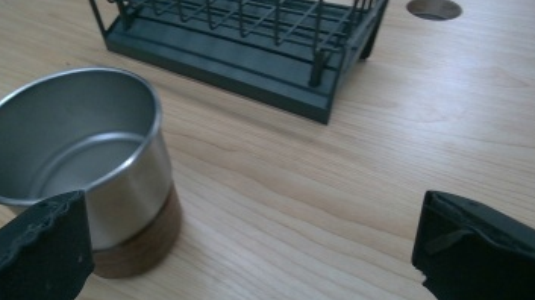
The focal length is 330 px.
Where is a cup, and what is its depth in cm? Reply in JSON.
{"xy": [67, 138], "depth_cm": 17.4}
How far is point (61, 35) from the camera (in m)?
0.354
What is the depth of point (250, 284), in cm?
17.1
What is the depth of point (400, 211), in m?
0.189
